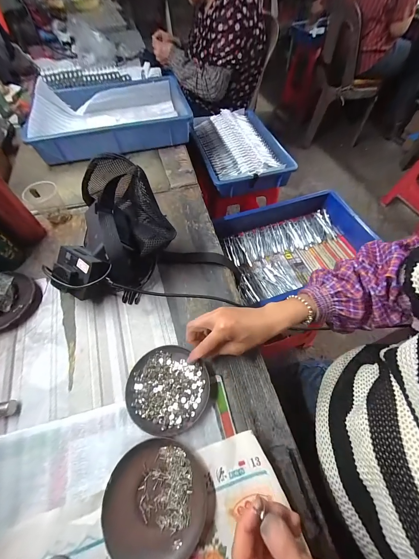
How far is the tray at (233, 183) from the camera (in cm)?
85.5
